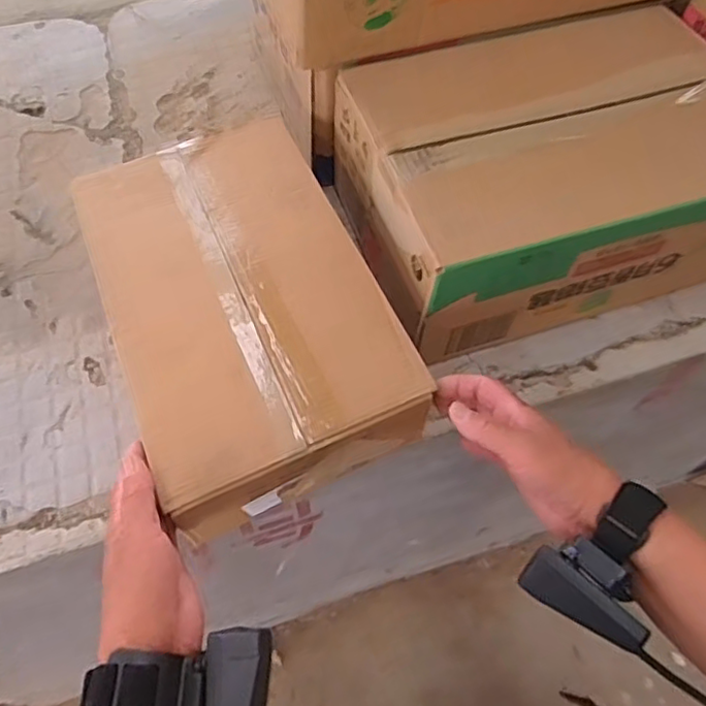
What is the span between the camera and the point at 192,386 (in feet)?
1.624

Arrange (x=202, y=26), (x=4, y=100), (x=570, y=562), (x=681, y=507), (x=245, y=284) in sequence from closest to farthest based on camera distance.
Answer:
(x=570, y=562) < (x=245, y=284) < (x=4, y=100) < (x=202, y=26) < (x=681, y=507)

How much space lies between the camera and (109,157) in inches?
29.07

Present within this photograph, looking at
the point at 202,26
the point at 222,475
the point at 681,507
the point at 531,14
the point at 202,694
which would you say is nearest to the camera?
the point at 202,694

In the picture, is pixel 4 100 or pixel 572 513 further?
pixel 4 100

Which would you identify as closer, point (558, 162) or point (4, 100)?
point (558, 162)

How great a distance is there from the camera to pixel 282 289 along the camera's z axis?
533 mm

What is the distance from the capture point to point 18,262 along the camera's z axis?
66.3cm

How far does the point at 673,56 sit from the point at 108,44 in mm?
717

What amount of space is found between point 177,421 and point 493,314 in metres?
0.290

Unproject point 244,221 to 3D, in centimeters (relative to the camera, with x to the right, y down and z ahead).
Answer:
(-10.0, -12.2, 56.3)

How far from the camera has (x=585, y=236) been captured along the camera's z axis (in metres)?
0.513

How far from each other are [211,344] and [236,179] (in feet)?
0.572

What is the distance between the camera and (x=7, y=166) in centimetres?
72.4

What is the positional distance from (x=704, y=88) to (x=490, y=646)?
100.0 cm

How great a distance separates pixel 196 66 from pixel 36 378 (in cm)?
48.5

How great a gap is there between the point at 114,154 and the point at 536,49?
50.2 centimetres

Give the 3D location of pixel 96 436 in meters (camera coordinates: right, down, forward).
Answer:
(-0.234, 0.072, 0.583)

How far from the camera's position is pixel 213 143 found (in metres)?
0.599

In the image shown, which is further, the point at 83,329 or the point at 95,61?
the point at 95,61

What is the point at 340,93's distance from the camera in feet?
1.940

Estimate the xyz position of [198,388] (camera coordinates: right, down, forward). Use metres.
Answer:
(-0.120, 0.025, 0.495)

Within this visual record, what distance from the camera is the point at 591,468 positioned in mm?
434
